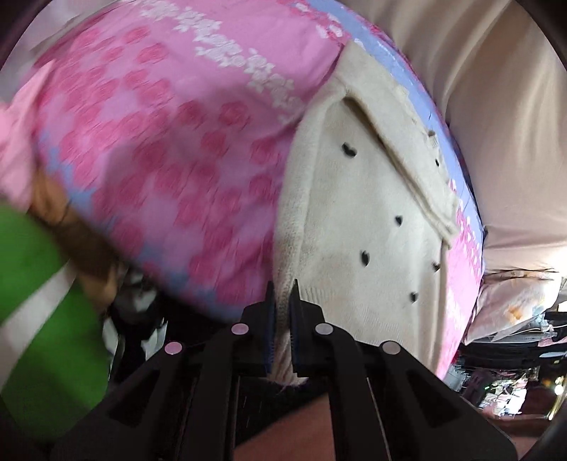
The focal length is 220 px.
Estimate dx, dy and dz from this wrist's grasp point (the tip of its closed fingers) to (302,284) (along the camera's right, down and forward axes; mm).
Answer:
(15, 5, 31)

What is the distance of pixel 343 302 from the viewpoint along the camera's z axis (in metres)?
0.182

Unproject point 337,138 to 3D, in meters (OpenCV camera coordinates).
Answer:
(0.057, -0.099, 0.208)

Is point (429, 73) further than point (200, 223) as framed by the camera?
Yes

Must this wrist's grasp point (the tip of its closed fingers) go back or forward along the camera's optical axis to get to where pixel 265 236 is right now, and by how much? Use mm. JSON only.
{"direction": "forward", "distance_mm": 54}

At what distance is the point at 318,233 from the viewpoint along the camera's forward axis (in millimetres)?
175

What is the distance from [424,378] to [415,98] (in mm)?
665

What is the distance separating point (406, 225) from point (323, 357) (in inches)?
10.91

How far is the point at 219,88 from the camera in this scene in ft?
0.638

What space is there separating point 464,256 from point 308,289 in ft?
2.479

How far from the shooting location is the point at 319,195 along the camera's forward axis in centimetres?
18.0

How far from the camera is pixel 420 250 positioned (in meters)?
0.304

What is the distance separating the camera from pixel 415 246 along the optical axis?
0.959ft

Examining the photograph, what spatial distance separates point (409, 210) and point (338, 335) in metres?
0.292

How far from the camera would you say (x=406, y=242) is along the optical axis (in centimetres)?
27.5

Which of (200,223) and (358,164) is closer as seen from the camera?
(200,223)

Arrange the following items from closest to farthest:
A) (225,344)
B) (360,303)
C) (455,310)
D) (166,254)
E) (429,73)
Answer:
1. (225,344)
2. (166,254)
3. (360,303)
4. (429,73)
5. (455,310)

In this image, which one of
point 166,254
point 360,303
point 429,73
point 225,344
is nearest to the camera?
point 225,344

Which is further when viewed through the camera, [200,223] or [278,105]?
[278,105]

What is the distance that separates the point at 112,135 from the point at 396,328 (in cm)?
38.4

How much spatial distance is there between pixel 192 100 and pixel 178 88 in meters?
0.024

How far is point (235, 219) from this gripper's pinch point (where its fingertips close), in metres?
0.078

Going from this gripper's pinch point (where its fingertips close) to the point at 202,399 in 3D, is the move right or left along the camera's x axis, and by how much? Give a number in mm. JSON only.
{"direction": "left", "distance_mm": 22}

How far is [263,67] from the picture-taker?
0.224m

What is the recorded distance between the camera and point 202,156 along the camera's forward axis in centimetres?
18.3

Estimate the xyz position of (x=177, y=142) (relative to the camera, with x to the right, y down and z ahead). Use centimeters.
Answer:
(-9.7, -8.3, 17.1)

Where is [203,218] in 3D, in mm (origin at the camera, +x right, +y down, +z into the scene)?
(-64, -11, 166)
